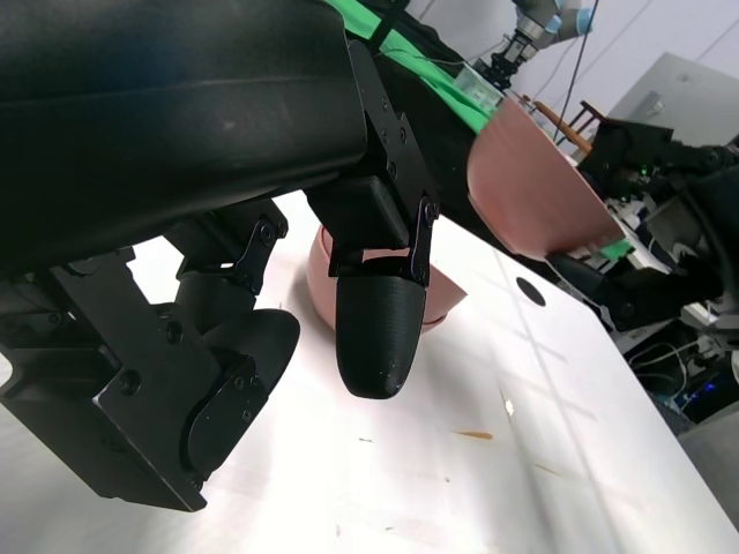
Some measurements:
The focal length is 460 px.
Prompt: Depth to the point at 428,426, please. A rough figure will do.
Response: 33 centimeters

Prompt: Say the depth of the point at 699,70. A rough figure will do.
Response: 163 centimeters

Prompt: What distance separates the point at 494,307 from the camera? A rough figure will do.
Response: 56 centimeters

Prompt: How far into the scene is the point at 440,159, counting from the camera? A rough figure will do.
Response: 98 centimeters

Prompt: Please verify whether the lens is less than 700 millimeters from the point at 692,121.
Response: No

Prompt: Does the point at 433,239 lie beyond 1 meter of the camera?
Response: No

